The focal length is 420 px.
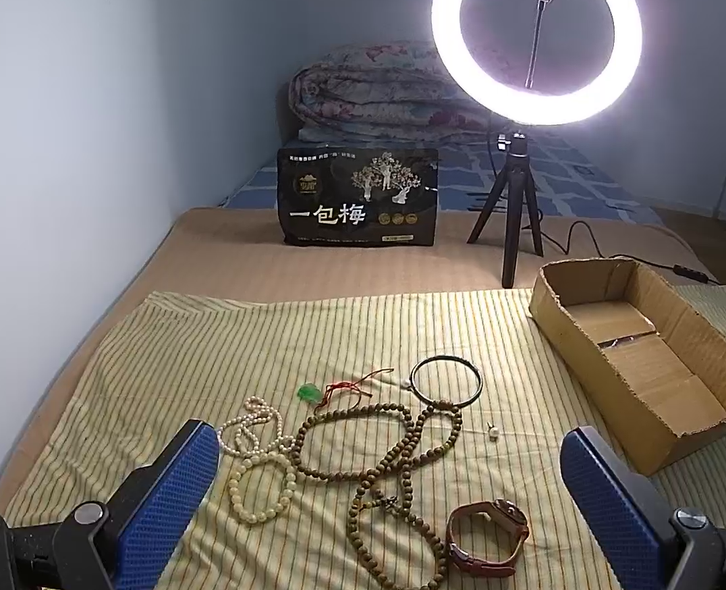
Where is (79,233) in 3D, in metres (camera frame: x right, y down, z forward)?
(-0.368, -0.082, 0.445)

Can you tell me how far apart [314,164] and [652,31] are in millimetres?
1800

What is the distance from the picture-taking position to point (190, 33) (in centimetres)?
62.8

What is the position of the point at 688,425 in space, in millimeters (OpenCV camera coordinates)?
(319, 127, 302)

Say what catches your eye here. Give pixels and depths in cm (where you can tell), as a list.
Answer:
- white bead strand (251, 430)
- green pendant (308, 390): 38.3 cm
- cream bead bracelet (261, 487)

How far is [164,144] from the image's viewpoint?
0.625 m

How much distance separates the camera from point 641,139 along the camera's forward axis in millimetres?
1538

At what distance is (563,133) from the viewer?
159.9 centimetres

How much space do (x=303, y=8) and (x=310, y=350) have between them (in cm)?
141.1

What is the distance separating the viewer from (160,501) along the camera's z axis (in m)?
0.075

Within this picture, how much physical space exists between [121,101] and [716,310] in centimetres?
92.8

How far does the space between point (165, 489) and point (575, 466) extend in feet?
0.324

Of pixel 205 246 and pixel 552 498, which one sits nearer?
pixel 552 498

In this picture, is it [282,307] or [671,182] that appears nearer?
[282,307]

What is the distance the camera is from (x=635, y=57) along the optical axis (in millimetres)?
354

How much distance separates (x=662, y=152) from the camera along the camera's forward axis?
154.9 cm

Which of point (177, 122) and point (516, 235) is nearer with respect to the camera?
point (516, 235)

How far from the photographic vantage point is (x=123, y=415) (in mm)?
352
